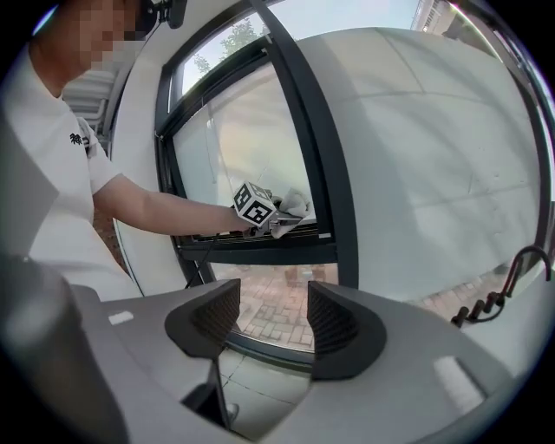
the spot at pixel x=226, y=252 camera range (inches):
20.4
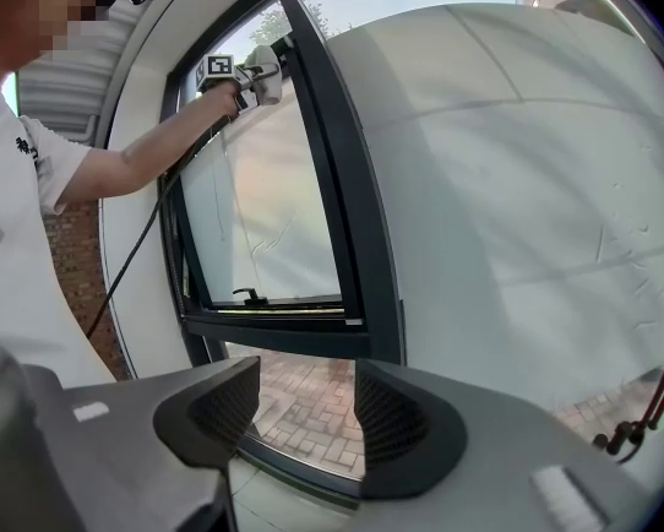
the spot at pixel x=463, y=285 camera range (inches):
13.7
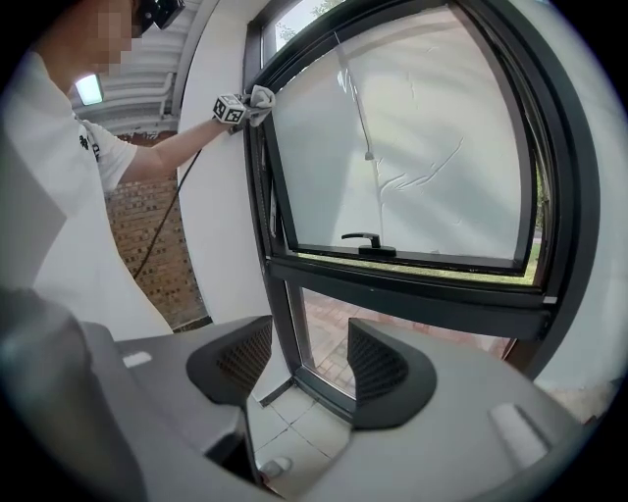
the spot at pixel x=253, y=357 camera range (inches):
2.8
